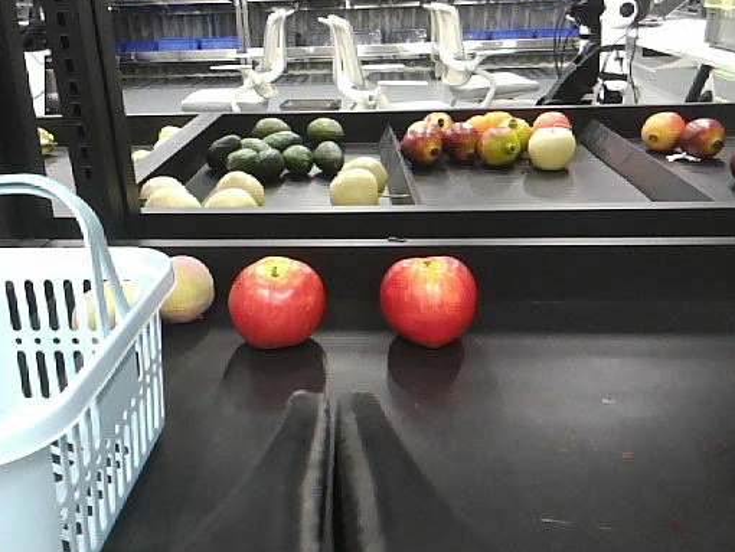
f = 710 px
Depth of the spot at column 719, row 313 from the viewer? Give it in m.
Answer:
Approx. 0.796 m
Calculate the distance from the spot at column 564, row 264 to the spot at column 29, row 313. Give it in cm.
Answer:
Approx. 55.2 cm
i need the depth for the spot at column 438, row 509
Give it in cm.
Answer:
Approx. 8.4 cm
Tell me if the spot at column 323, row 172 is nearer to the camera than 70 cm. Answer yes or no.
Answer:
No
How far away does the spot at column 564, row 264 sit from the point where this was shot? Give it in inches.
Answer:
Approx. 32.0 in
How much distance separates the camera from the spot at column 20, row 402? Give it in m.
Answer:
Approx. 0.613 m
